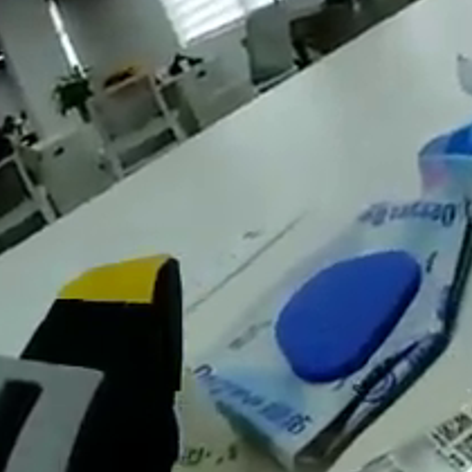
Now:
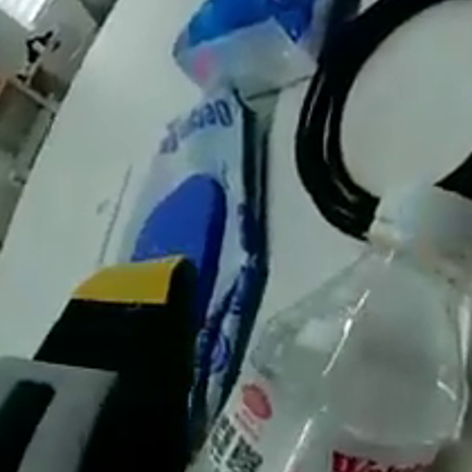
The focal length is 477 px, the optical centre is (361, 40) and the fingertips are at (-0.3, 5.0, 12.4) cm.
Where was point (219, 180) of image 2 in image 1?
[420, 262]
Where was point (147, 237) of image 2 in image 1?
[325, 278]
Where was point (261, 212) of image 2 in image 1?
[457, 297]
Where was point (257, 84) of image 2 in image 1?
out of view
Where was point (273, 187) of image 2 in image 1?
[471, 284]
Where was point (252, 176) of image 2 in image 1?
[460, 270]
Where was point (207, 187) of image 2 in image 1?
[409, 264]
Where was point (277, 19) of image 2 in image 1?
out of view
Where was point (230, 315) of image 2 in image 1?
[405, 363]
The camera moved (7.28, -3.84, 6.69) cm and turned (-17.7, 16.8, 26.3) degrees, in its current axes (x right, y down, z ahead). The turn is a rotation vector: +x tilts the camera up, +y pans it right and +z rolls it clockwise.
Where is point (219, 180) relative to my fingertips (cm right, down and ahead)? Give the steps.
Same point in image 1: (420, 262)
Lens distortion: too large to triangulate
Depth ~ 25.2 cm
Right of the camera ~ -8.0 cm
Down from the camera ~ 7.9 cm
From the fingertips = (right, down, depth) - fingertips = (-8.0, 7.9, 25.2) - (-0.3, 5.0, 12.4) = (-7.7, 2.9, 12.8) cm
Between the fingers? no
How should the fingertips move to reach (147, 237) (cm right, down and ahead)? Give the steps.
Same point in image 1: (325, 278)
Lens distortion: too large to triangulate
Depth ~ 25.5 cm
Right of the camera ~ -13.2 cm
Down from the camera ~ 12.1 cm
From the fingertips = (right, down, depth) - fingertips = (-13.2, 12.1, 25.5) - (-0.3, 5.0, 12.4) = (-12.9, 7.1, 13.1) cm
Between the fingers? no
